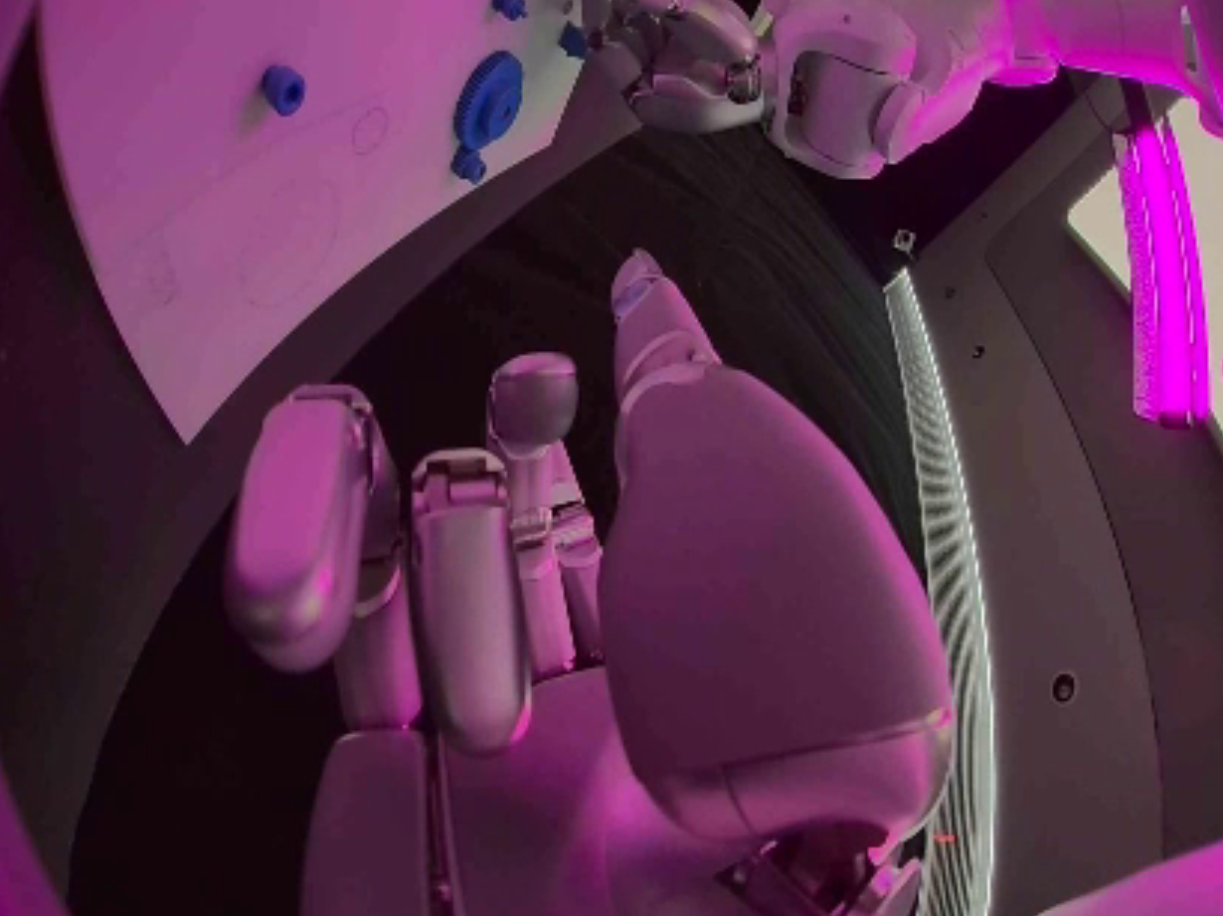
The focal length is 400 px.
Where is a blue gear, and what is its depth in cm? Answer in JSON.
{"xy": [490, 99], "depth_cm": 22.1}
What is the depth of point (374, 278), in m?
0.259
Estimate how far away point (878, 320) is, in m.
2.227
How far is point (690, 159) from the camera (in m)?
1.603
